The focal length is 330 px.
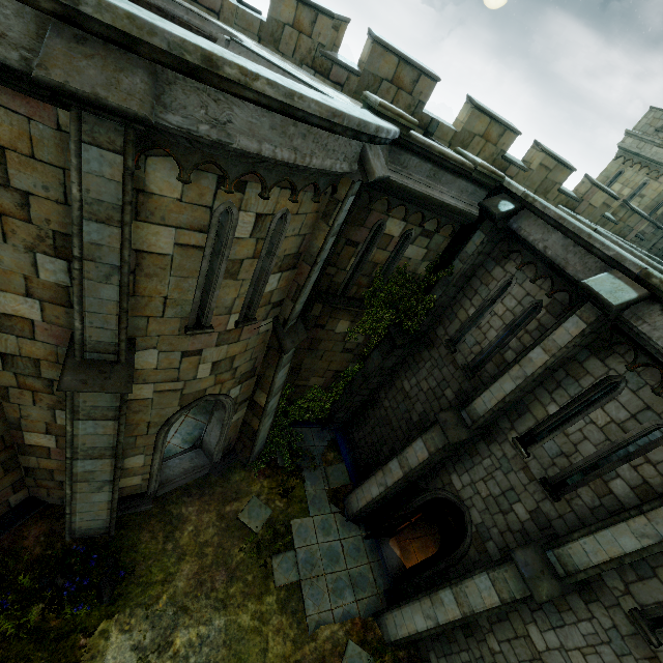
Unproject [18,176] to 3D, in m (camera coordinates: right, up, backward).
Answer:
(-3.68, 1.82, -3.89)

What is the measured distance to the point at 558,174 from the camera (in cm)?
1334

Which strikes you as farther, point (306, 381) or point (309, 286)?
point (306, 381)

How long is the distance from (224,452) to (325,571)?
15.4 ft

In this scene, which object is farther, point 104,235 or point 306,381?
point 306,381

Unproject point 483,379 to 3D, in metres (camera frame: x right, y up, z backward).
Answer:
(4.00, -1.27, -8.73)

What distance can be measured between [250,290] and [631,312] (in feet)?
22.9

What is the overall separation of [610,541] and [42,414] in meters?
10.7

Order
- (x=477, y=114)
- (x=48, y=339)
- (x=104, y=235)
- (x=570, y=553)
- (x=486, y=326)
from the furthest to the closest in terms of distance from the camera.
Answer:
(x=477, y=114), (x=486, y=326), (x=570, y=553), (x=48, y=339), (x=104, y=235)

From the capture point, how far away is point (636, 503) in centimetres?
581

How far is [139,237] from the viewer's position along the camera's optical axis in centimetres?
464

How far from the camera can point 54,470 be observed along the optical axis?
299 inches

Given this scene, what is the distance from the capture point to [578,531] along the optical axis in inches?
240

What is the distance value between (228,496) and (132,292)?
7.78 meters

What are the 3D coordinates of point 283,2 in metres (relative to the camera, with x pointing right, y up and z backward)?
(-1.34, 9.14, -9.21)

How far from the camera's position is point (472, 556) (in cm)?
820

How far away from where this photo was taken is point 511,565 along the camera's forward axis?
6.79 m

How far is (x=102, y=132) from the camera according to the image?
347 centimetres

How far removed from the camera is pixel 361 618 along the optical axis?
9.30 m

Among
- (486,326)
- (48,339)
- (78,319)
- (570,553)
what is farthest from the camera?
(486,326)

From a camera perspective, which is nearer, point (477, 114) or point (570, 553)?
point (570, 553)

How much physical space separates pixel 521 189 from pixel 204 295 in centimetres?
770

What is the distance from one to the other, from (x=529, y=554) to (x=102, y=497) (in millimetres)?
9170
